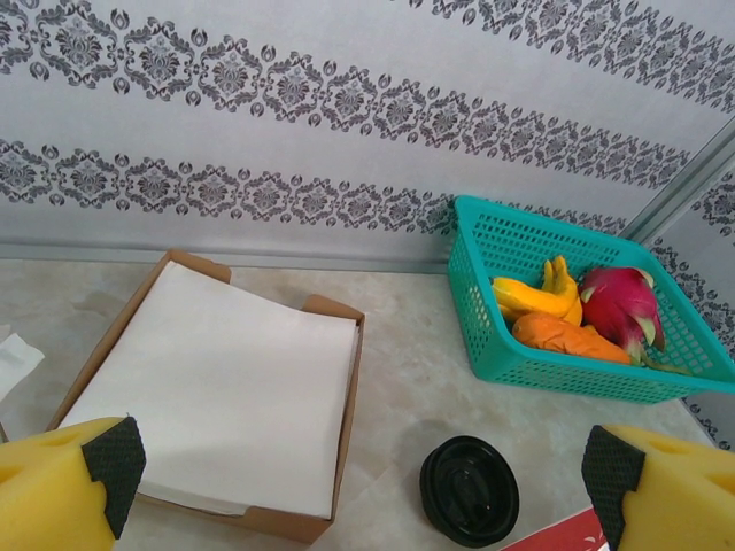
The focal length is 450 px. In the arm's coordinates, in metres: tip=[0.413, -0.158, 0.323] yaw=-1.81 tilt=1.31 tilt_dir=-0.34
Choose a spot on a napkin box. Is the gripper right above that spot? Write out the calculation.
Napkin box: pixel (304, 528)
Spot straight below the gripper: below the image
Gap right in the image ≈ 0.057 m
Gap up in the image ≈ 0.077 m
Image right, in the arm's axes = (cos(yaw), sin(yaw)) = (cos(-1.81), sin(-1.81)) = (-0.237, -0.972)
Image up, in the arm's axes = (-sin(yaw), cos(yaw)) = (0.972, -0.237)
Move = gap right × image right + gap up × image up = 0.057 × (-0.237, -0.972) + 0.077 × (0.972, -0.237) = (0.061, -0.074) m
Goal = tip + move = (0.413, -0.158) + (0.061, -0.074) = (0.474, -0.232) m
Length of the move = √(0.061² + (-0.074)²) = 0.096 m
Lined up (within 0.02 m)? 0.096 ≥ 0.02, so no
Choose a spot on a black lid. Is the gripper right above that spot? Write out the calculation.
Black lid: pixel (471, 502)
Spot straight below the gripper: below the image
Gap right in the image ≈ 0.211 m
Gap up in the image ≈ 0.119 m
Image right, in the arm's axes = (cos(yaw), sin(yaw)) = (cos(-1.81), sin(-1.81)) = (-0.237, -0.972)
Image up, in the arm's axes = (-sin(yaw), cos(yaw)) = (0.972, -0.237)
Move = gap right × image right + gap up × image up = 0.211 × (-0.237, -0.972) + 0.119 × (0.972, -0.237) = (0.066, -0.233) m
Goal = tip + move = (0.413, -0.158) + (0.066, -0.233) = (0.479, -0.391) m
Length of the move = √(0.066² + (-0.233)²) = 0.242 m
Lined up (within 0.02 m)? 0.242 ≥ 0.02, so no
